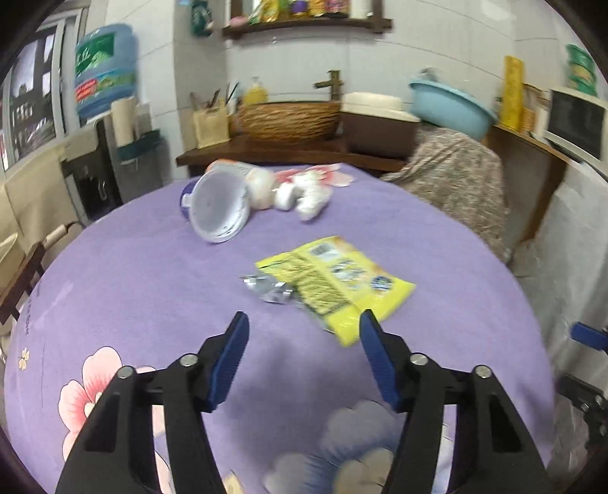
> what's the real distance the purple floral tablecloth at (151,274) to pixel (262,222)
Report lengths in cm.
16.0 cm
> Depth estimate for the purple floral tablecloth at (151,274), please. Report lengths in cm.
23.1 cm
> How big is the depth gap between pixel (133,204) and pixel (262,222) in cm?
6.0 cm
